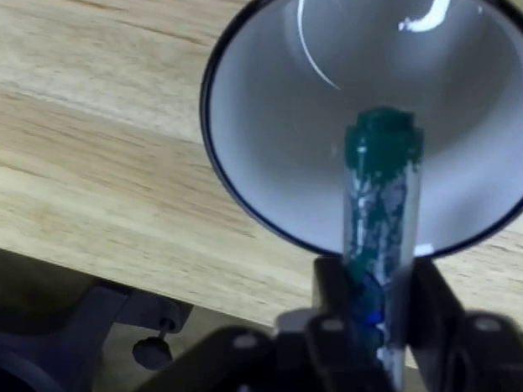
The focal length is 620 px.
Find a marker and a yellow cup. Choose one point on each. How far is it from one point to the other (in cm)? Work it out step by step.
Marker: at (384, 200), depth: about 15.3 cm
Yellow cup: at (289, 114), depth: about 21.5 cm
Difference in the image plane: about 3.9 cm
Depth difference = 21.5 - 15.3 = 6.2 cm
Total distance = sqrt(difference in the image plane^2 + depth difference^2) = sqrt(3.9^2 + 6.2^2) = 7.3 cm
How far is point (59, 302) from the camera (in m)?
1.598
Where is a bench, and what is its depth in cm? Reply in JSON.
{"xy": [3, 82], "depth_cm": 29.2}
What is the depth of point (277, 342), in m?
0.129
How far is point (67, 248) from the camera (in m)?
0.365
